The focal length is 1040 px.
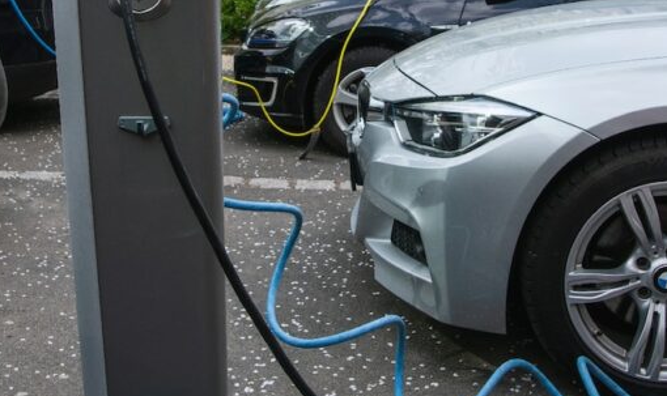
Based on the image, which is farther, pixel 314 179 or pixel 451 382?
pixel 314 179

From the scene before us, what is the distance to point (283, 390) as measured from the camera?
10.4 ft

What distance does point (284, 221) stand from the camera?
16.5 ft

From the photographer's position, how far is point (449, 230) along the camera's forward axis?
2.99 metres

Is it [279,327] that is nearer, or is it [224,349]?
[224,349]

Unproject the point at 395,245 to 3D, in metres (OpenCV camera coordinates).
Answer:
(0.20, 0.15, 3.31)

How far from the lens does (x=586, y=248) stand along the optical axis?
298cm

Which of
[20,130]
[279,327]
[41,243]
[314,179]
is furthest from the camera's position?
[20,130]

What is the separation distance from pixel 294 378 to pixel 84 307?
47 cm

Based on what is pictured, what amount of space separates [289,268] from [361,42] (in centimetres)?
249

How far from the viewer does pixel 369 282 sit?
4.11 m

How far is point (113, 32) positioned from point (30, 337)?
5.98ft

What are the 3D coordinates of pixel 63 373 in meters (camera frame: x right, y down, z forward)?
(-0.84, 0.55, 3.30)

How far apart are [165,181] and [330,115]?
4285 mm

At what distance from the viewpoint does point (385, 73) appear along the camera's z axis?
3832mm

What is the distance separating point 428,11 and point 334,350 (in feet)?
11.1

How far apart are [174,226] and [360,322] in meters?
1.65

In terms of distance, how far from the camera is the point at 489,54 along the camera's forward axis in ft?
10.9

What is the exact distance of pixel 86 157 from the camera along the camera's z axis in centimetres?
213

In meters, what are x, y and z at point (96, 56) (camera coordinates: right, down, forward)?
(-0.47, -0.28, 2.08)

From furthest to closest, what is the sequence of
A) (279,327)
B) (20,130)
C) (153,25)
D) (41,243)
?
(20,130)
(41,243)
(279,327)
(153,25)

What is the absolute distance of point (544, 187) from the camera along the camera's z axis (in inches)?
115

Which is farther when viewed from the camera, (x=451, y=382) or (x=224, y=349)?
(x=451, y=382)
